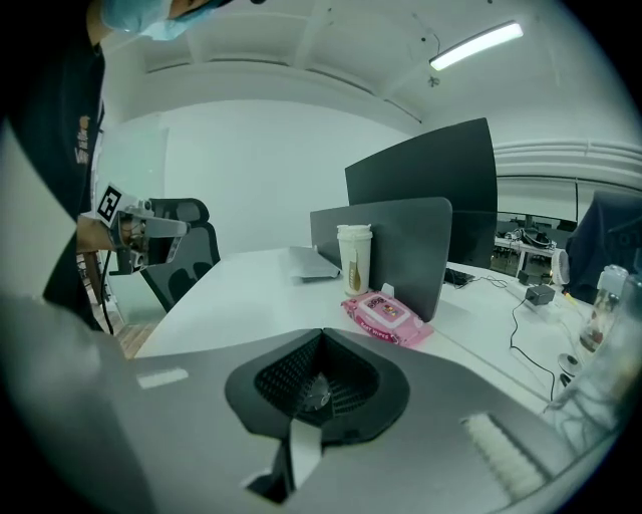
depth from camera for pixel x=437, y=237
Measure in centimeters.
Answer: I'd estimate 21.8 cm.
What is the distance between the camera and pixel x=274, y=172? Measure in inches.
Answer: Close to 59.5 in.
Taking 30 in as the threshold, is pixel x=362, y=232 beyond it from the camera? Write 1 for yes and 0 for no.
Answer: 0
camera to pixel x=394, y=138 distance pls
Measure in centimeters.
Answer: It's roughly 198.0 cm from the lens.
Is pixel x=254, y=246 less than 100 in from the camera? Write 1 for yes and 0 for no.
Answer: 1
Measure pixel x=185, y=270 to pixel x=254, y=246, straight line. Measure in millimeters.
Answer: It comes to 984 mm.
